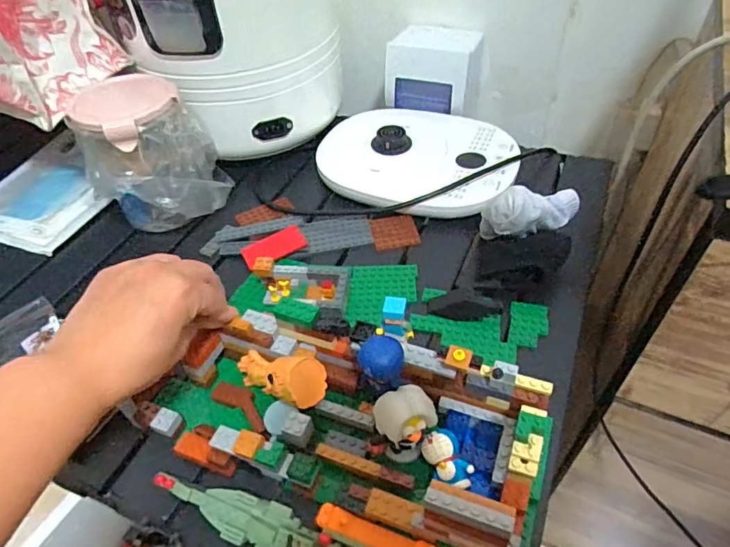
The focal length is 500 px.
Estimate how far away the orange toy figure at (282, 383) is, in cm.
38.8
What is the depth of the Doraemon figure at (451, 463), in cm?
34.2
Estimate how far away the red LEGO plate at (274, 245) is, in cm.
52.0
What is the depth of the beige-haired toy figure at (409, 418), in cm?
34.3
